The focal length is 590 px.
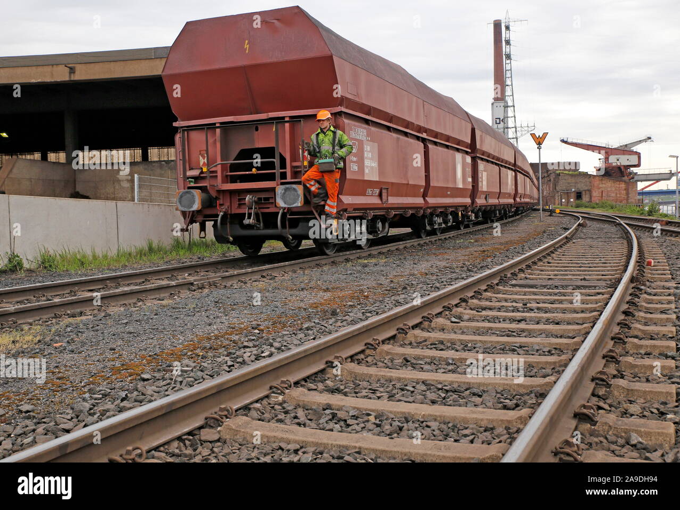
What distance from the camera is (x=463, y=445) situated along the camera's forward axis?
2.57 metres

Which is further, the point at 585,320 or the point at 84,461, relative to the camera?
the point at 585,320

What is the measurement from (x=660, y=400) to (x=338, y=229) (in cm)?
750

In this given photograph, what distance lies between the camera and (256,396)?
3293 millimetres

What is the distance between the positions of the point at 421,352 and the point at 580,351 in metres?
1.03

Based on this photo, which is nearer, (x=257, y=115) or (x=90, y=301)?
(x=90, y=301)

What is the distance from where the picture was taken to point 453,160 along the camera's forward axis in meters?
16.3

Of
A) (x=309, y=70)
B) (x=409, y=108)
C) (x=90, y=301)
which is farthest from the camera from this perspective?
(x=409, y=108)

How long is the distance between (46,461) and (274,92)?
8.59 meters

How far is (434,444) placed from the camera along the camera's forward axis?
261 cm

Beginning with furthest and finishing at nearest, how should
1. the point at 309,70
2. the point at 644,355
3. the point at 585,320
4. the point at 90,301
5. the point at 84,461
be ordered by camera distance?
1. the point at 309,70
2. the point at 90,301
3. the point at 585,320
4. the point at 644,355
5. the point at 84,461

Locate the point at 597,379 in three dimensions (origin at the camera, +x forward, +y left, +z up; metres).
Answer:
(3.39, -1.47, -0.71)

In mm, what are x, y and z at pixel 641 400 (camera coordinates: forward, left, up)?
(3186, -1624, -785)

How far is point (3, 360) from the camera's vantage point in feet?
14.0

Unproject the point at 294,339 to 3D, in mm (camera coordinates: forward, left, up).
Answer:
(4592, 353, -653)

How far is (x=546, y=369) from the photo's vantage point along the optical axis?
3.77 m

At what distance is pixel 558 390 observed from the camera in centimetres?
296

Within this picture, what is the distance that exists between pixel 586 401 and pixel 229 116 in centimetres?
877

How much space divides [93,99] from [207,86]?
17.0m

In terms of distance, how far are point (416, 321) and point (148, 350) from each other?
221 cm

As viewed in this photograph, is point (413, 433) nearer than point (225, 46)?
Yes

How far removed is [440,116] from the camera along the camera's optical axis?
50.2 ft

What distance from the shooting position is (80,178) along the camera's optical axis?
81.1ft
